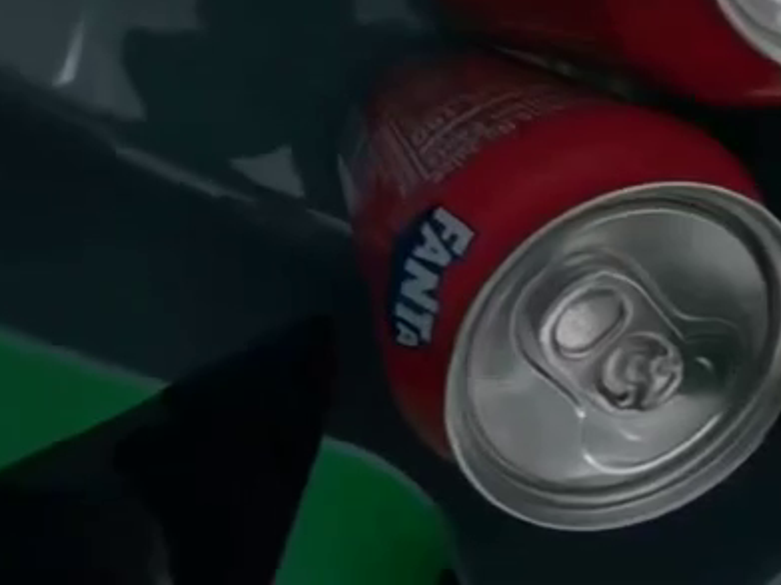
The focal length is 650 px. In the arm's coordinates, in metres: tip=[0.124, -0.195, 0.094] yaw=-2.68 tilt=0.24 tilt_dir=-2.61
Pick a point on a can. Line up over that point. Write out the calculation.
Can: pixel (590, 274)
Going straight down, the gripper lands at: (537, 339)
Error right in the image ~ -0.001 m
Error up in the image ~ 0.021 m
Image right, in the arm's axes = (cos(yaw), sin(yaw)) = (cos(-2.68), sin(-2.68)) = (-0.895, -0.445)
Image up, in the arm's axes = (-sin(yaw), cos(yaw)) = (0.445, -0.895)
Move = error right * image right + error up * image up = -0.001 * (-0.895, -0.445) + 0.021 * (0.445, -0.895) = (0.010, -0.018) m
Goal = tip + move = (0.124, -0.195) + (0.010, -0.018) = (0.134, -0.213) m
Length of the move = sqrt(0.010**2 + (-0.018)**2) = 0.021 m
Lined up before the move (within 0.02 m)? 0.021 >= 0.02, so no
